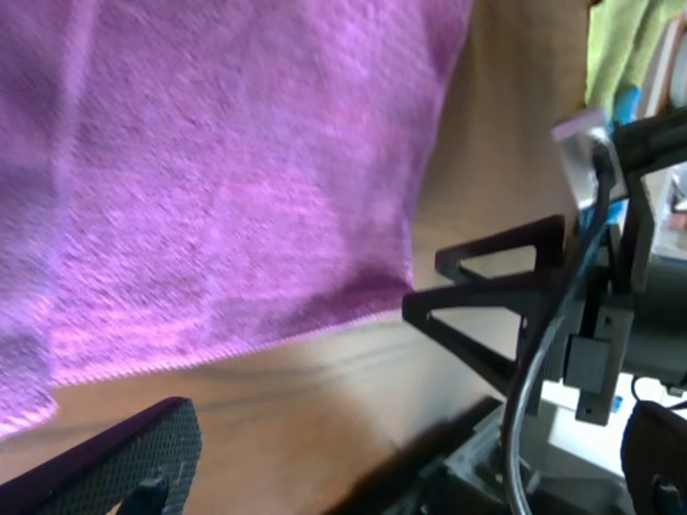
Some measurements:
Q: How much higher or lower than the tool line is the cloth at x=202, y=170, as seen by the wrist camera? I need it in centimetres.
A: Move 2.3 cm up.
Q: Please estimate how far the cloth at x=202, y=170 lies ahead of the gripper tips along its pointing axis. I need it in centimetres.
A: 10.9 cm more.
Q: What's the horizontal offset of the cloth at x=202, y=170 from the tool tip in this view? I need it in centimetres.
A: 8.0 cm to the left, more or less.
